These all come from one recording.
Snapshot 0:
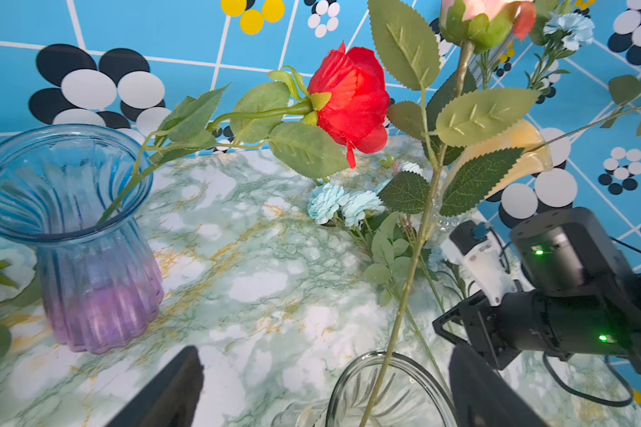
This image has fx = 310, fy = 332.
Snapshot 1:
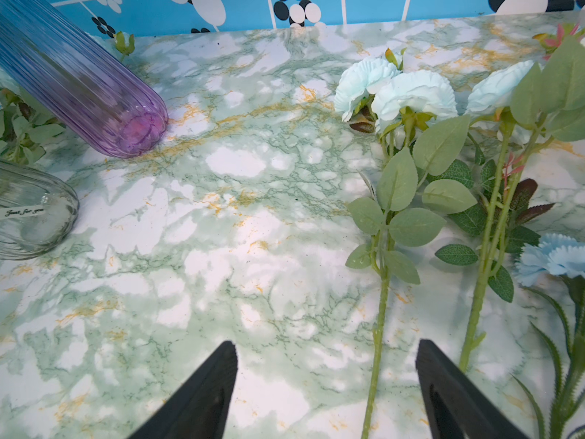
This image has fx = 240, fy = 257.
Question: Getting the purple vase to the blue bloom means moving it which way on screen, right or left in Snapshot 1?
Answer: Right.

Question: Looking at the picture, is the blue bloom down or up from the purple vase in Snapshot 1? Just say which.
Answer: Down.

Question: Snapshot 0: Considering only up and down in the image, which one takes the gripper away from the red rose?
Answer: Down.

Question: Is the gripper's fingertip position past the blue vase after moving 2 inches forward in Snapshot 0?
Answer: No.

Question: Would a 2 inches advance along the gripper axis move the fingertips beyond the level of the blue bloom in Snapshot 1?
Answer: No.

